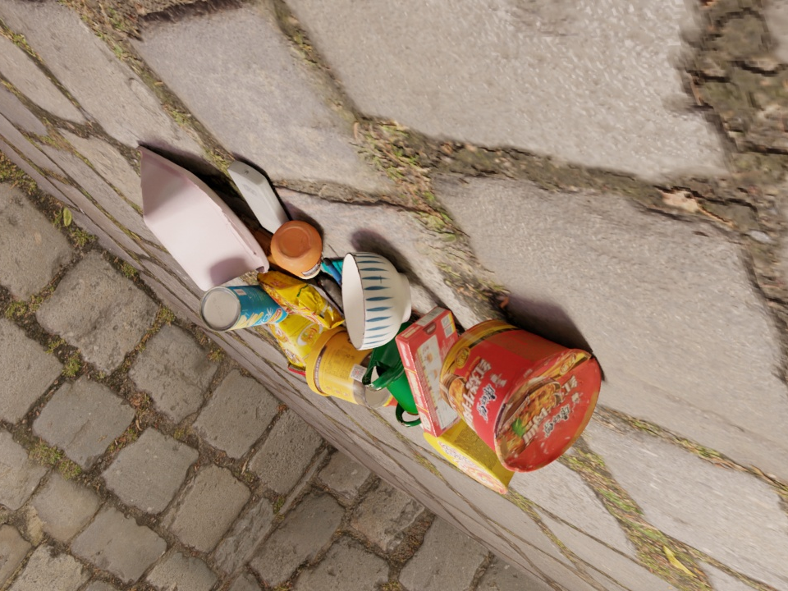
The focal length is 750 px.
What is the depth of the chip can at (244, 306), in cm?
121.8
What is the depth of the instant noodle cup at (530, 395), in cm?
77.2
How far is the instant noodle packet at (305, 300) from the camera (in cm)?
118.0
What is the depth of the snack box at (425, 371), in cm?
92.7
